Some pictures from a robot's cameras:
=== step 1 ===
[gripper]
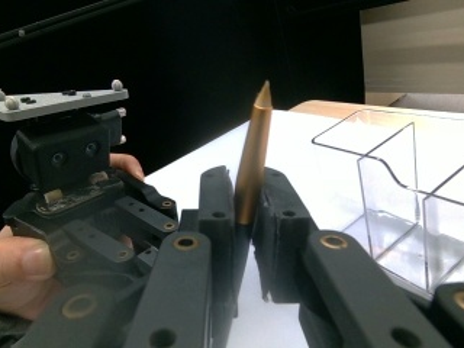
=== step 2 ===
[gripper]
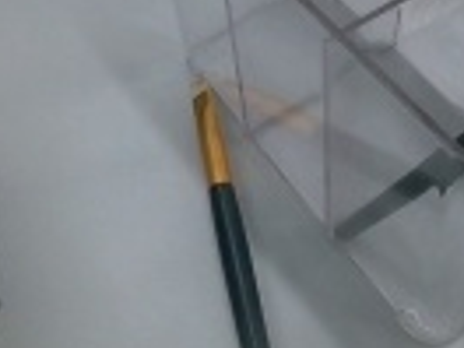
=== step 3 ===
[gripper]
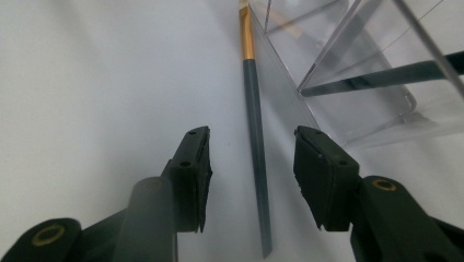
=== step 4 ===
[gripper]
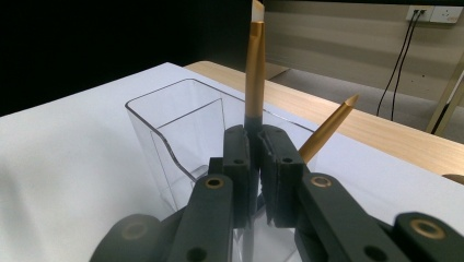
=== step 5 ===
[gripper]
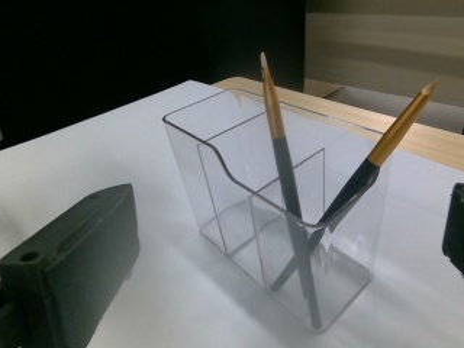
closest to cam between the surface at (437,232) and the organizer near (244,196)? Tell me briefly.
The organizer near (244,196) is the nearer one.

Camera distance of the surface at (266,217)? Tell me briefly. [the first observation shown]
Its depth is about 0.083 meters.

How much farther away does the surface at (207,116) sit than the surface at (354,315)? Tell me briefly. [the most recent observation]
About 0.047 meters further away.

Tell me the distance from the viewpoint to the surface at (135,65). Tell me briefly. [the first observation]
Somewhere near 1.224 meters.

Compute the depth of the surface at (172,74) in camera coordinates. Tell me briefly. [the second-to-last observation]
Depth: 0.499 meters.

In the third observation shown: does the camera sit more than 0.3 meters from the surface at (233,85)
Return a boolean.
false

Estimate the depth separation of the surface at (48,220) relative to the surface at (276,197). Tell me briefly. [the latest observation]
Around 0.142 meters, I think.

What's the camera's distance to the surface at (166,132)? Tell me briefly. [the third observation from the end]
That's 0.143 meters.

